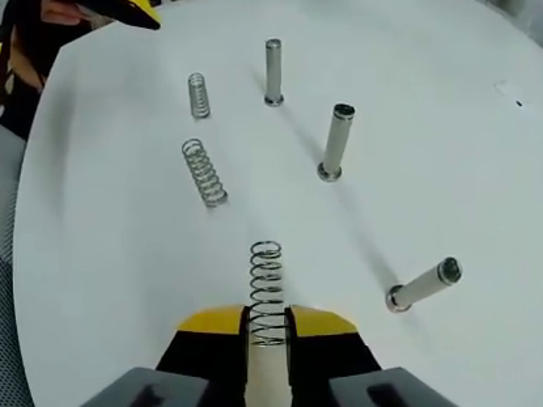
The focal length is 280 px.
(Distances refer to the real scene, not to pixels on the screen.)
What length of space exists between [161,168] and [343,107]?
13.7 centimetres

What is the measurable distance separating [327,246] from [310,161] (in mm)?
68

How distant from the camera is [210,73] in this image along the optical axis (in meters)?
0.271

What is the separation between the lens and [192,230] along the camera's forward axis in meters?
0.170

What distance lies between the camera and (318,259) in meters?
0.160

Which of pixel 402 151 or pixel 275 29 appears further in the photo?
pixel 275 29

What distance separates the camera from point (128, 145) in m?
0.212

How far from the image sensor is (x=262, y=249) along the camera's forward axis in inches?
6.42

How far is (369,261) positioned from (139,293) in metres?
0.139

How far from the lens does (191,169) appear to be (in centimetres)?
19.6

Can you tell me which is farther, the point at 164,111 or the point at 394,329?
the point at 164,111

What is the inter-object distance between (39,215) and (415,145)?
32.7 centimetres

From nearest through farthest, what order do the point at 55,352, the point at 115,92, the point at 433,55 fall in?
the point at 55,352 → the point at 115,92 → the point at 433,55

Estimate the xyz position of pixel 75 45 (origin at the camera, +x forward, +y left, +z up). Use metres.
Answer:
(0.373, 0.379, 0.309)

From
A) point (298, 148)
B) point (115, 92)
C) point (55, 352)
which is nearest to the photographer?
point (55, 352)

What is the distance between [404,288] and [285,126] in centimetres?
15.5

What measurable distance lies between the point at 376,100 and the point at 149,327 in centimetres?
27.1

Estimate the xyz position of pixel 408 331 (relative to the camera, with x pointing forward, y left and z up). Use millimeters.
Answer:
(134, -80, -74)

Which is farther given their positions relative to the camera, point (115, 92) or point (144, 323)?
point (115, 92)

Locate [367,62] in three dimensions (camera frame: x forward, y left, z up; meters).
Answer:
(0.297, -0.120, 0.173)

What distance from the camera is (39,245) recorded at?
0.157 metres

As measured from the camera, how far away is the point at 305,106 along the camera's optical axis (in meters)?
0.239

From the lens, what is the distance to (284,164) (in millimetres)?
200
